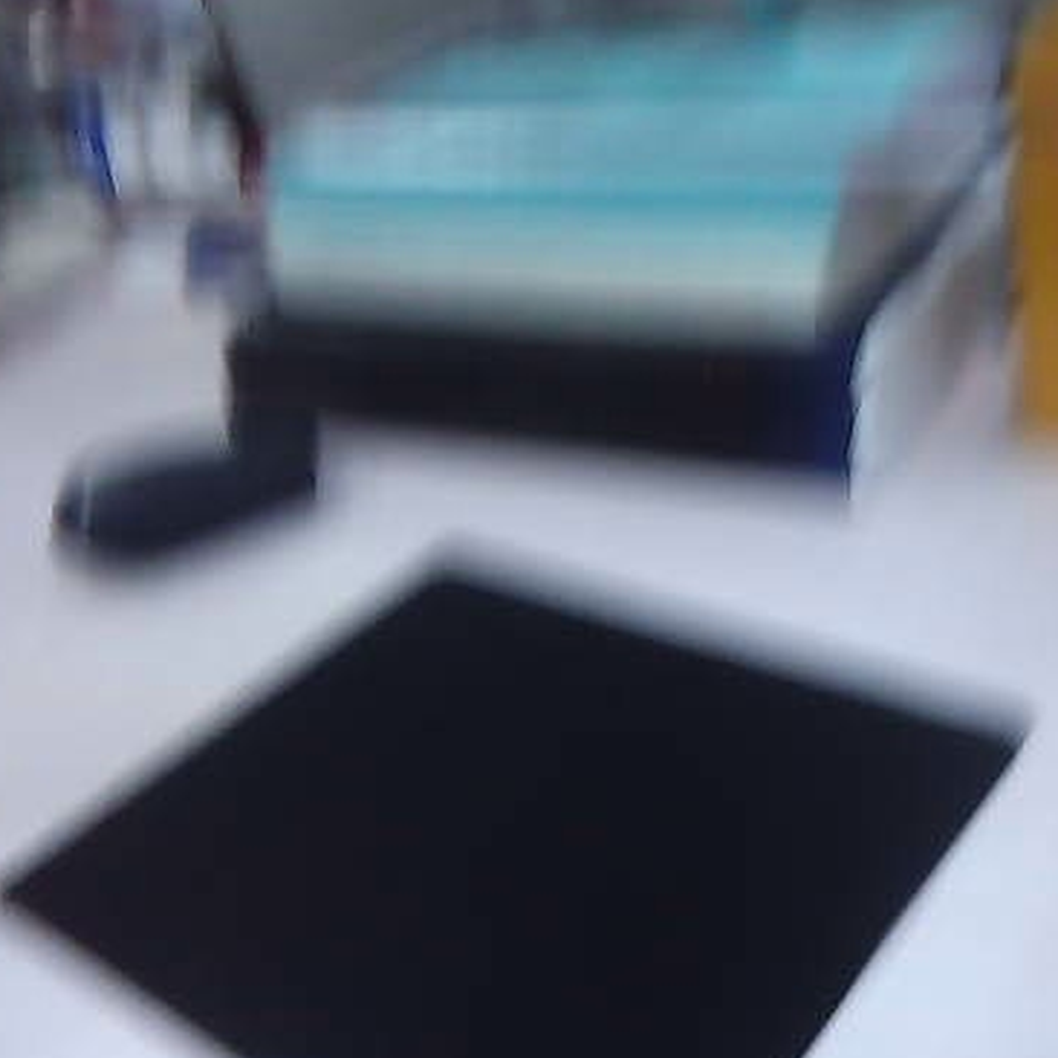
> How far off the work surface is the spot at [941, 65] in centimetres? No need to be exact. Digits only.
9
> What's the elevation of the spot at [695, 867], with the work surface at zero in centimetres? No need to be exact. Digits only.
0
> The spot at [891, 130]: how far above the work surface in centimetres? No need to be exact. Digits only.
9
